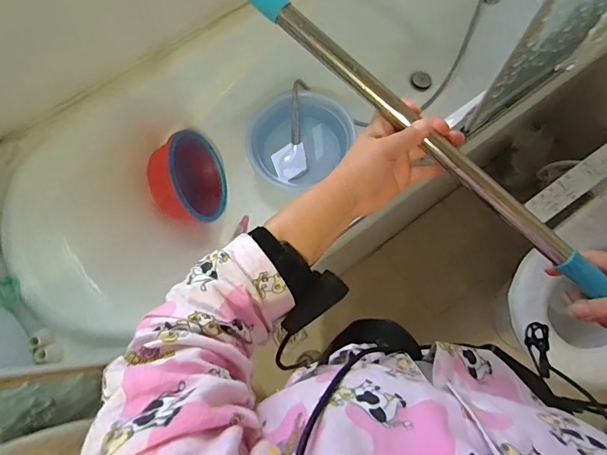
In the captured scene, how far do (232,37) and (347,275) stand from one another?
3.025ft

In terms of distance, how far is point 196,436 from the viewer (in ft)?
0.878

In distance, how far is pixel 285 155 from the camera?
1.428 metres

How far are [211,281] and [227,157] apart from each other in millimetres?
1188

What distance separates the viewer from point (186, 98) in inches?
52.32

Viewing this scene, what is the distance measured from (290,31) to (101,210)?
3.156 feet

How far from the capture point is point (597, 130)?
55.67 inches

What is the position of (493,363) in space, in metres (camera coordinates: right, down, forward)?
(0.210, 0.147, 0.474)

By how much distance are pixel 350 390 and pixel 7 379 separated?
1.406 ft

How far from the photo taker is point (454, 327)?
1.530 metres

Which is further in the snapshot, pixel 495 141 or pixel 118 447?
pixel 495 141

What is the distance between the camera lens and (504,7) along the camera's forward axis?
130.8 centimetres

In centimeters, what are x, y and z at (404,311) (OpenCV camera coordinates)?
(37.4, 30.0, 157.7)

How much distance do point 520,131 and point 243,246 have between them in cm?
133.7

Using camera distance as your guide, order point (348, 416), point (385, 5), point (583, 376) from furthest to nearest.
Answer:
point (385, 5) → point (583, 376) → point (348, 416)

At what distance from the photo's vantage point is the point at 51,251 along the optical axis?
3.489ft

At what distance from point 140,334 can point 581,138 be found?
1668mm

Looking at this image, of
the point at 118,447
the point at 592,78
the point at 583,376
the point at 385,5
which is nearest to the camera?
the point at 118,447

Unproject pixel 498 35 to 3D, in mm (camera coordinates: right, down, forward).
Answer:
(697, -685, 1394)

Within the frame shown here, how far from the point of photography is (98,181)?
3.939 ft

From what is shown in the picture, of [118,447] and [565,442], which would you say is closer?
[118,447]

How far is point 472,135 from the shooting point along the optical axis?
3.321 feet

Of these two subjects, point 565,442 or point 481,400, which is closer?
point 565,442
